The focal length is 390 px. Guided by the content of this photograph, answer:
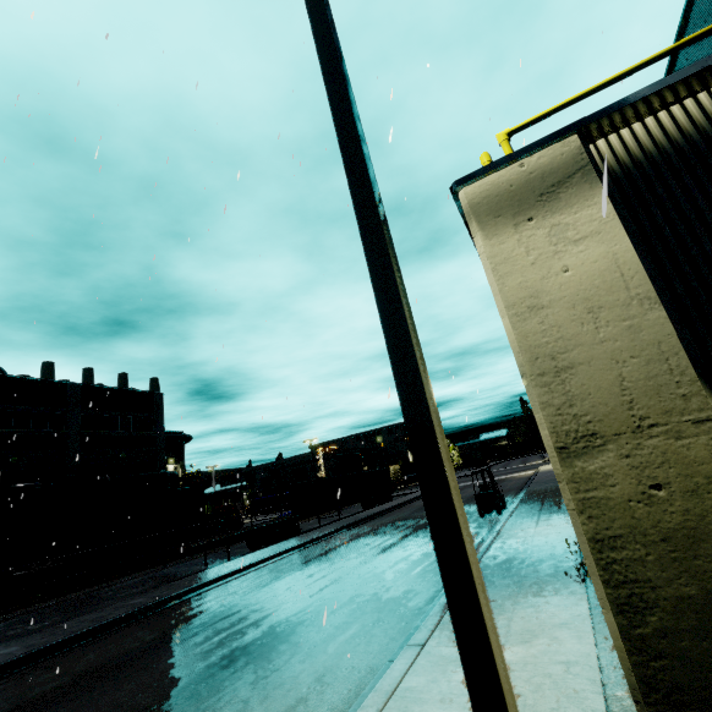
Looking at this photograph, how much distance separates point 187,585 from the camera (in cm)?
1666

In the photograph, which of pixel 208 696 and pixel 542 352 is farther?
pixel 208 696

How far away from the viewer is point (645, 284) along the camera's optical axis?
103 inches

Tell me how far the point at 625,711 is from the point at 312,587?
34.2 feet

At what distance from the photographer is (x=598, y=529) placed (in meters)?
2.50

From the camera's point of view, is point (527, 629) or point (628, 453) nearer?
point (628, 453)

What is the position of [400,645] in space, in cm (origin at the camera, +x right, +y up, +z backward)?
(81, -520, -724)

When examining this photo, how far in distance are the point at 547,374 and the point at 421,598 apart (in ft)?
29.7

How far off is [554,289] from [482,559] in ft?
34.5

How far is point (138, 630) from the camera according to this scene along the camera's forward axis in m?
12.2

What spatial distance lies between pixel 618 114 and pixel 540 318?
1637 mm

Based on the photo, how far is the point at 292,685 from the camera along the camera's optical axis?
22.0 ft

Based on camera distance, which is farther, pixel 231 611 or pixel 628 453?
pixel 231 611

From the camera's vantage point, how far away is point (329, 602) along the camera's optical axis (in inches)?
434

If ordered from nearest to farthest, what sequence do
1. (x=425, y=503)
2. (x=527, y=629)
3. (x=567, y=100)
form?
(x=425, y=503) → (x=567, y=100) → (x=527, y=629)

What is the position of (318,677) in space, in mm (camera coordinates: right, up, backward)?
(-631, -5447, -6832)

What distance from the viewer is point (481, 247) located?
317cm

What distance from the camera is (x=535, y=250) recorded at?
2966 mm

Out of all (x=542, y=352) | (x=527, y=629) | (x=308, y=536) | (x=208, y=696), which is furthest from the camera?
(x=308, y=536)

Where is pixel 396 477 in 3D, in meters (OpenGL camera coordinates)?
(8.38, -24.37, -80.25)

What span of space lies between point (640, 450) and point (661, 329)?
0.79 metres

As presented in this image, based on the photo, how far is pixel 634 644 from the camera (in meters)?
2.33

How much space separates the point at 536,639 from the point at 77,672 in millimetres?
10582
